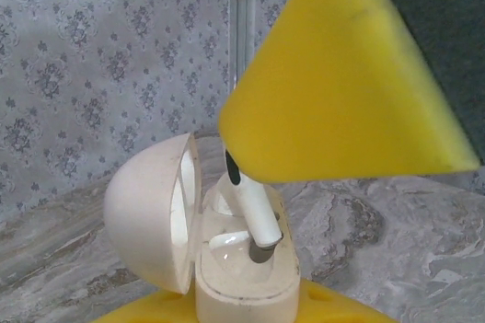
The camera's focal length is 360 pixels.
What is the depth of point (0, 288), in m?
0.381
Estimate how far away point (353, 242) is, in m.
0.457
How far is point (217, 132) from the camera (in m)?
0.766
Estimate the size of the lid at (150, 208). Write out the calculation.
True size ~ 2.9 cm
Edges: (144, 279), (157, 143)
Size in pixels = sqrt((157 - 144)**2 + (279 - 143)**2) = 137 px
